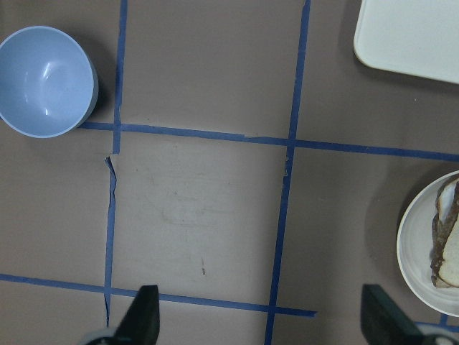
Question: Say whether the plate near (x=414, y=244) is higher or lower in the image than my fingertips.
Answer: Higher

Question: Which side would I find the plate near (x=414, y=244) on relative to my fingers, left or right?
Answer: Right

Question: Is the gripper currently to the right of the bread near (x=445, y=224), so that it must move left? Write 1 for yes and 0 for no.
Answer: 0

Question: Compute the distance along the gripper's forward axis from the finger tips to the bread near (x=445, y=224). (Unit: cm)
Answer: 26.1 centimetres

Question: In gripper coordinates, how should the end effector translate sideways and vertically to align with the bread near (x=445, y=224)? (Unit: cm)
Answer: Right 25.8 centimetres, down 3.6 centimetres

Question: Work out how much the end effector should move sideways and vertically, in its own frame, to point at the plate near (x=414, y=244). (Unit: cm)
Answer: Right 23.4 centimetres, down 7.0 centimetres

